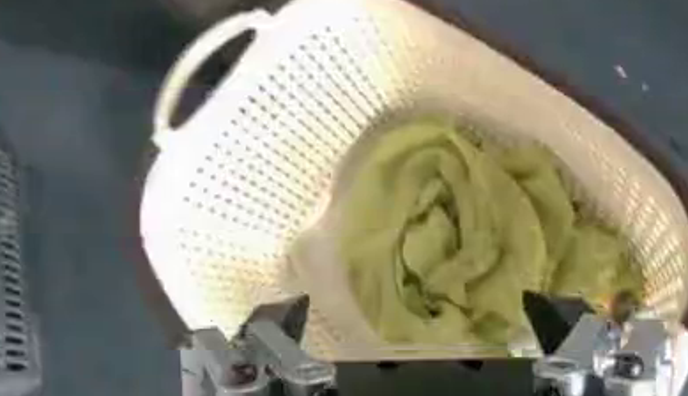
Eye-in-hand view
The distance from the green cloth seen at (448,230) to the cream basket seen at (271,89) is 0.21 m.
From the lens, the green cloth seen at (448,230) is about 0.55 m away.
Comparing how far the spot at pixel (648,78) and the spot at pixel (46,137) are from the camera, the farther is the spot at pixel (46,137).
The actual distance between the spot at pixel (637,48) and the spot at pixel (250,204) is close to 0.42 m.
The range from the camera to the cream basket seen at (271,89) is 0.54 m.
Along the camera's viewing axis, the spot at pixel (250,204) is 0.58 m out.
